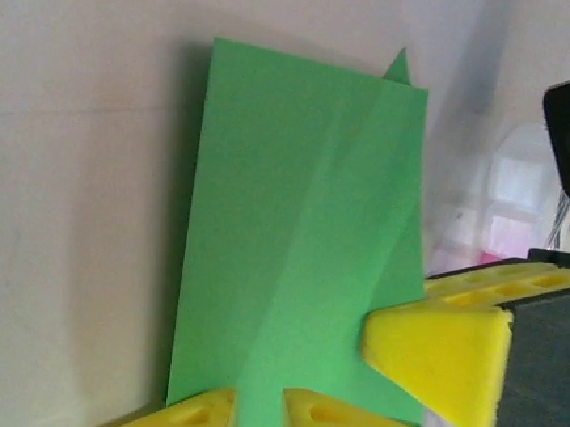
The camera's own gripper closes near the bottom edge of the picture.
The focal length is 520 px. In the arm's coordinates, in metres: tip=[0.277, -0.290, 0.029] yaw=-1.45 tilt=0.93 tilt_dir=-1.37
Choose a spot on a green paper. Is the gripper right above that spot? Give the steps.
Green paper: at (304, 242)
Going straight down, the gripper lands at: (216, 392)
Gap right in the picture ≈ 0.029 m
Gap up in the picture ≈ 0.022 m
Picture right, in the arm's axes = (cos(yaw), sin(yaw)) = (cos(-1.45), sin(-1.45)) = (0.121, -0.993)
Picture up, in the arm's axes = (-sin(yaw), cos(yaw)) = (0.993, 0.121)
Move = gap right × picture right + gap up × picture up = 0.029 × (0.121, -0.993) + 0.022 × (0.993, 0.121) = (0.025, -0.026) m
Goal = tip + move = (0.277, -0.290) + (0.025, -0.026) = (0.302, -0.316) m
Length of the move = √(0.025² + (-0.026)²) = 0.036 m
Lined up (within 0.02 m)? 0.036 ≥ 0.02, so no
